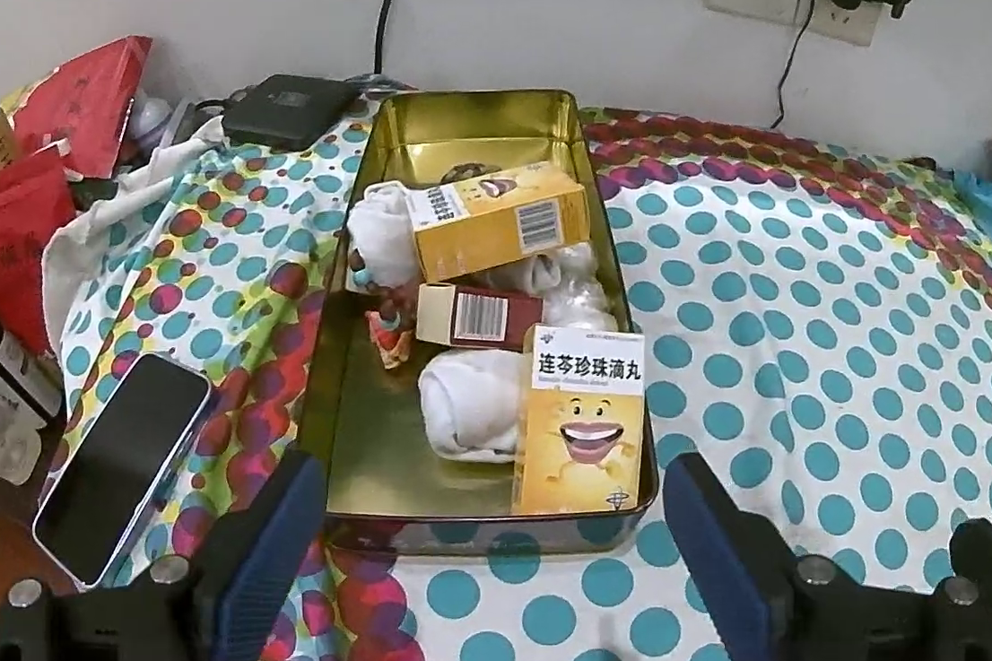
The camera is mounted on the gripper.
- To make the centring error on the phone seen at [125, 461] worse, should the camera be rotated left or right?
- Right.
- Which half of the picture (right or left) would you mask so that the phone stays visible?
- Right.
